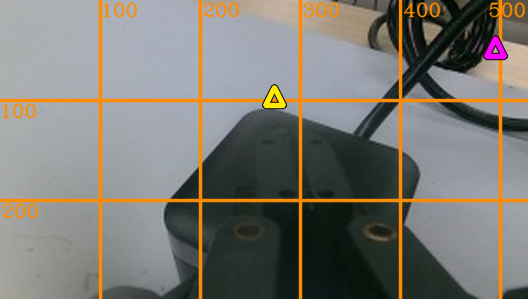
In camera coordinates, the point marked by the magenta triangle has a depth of 0.32 meters.
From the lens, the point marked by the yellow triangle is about 0.24 meters away.
